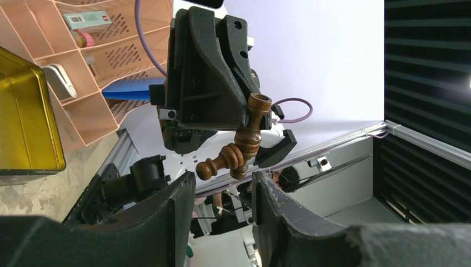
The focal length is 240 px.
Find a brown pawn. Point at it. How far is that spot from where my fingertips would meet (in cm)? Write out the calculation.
Where the fingertips would meet: at (226, 176), depth: about 14.8 cm
Brown pawn: at (229, 159), depth: about 14.4 cm
Ahead = object depth - fingertip depth = 14.4 - 14.8 = -0.4 cm
Right of the fingertips: about 0.2 cm
Down from the fingertips: about -1.0 cm
Straight-line distance = sqrt(ahead^2 + right^2 + down^2) = sqrt((-0.4)^2 + 0.2^2 + (-1.0)^2) = 1.1 cm
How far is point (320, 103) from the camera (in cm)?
86.2
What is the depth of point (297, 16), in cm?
73.5
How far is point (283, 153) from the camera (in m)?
0.50
